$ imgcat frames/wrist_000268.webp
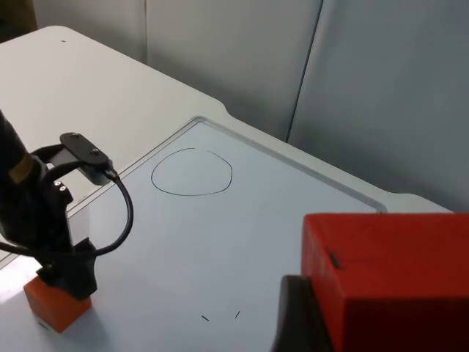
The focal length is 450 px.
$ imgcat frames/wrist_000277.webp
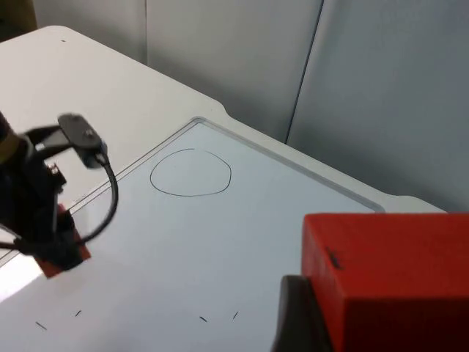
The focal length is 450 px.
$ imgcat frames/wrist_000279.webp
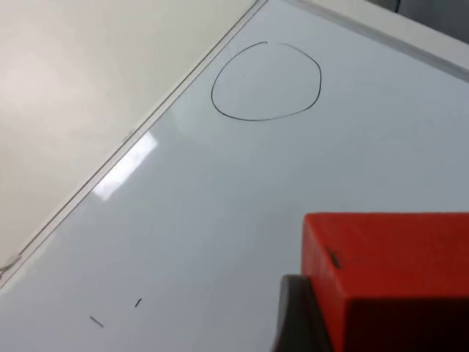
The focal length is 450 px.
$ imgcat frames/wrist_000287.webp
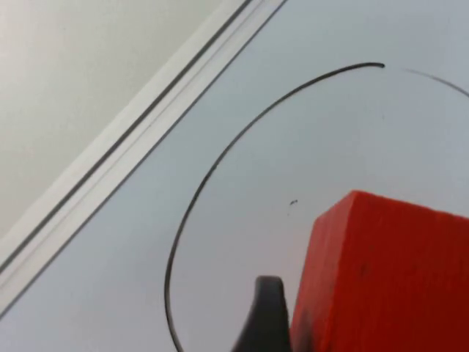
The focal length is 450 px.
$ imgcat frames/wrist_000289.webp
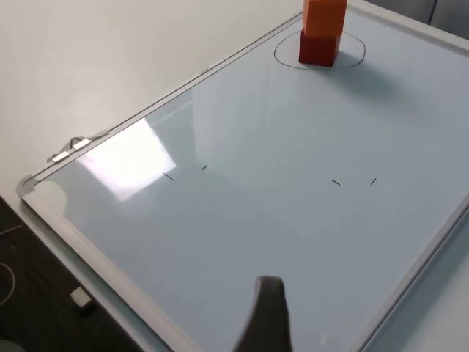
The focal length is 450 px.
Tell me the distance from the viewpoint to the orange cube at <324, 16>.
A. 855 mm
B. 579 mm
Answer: B. 579 mm
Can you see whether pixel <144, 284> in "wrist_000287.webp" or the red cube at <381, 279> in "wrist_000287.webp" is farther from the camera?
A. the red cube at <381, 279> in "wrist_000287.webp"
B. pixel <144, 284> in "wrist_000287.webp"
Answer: B. pixel <144, 284> in "wrist_000287.webp"
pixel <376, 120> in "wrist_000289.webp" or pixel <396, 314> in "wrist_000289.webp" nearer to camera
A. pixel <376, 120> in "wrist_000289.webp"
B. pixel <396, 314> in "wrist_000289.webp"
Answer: B. pixel <396, 314> in "wrist_000289.webp"
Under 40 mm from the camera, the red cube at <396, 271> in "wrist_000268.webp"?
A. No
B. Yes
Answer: A. No
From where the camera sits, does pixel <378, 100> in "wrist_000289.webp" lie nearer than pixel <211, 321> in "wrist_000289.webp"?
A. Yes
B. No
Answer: B. No
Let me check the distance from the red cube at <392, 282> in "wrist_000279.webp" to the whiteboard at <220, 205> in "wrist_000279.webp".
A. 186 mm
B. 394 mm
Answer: B. 394 mm
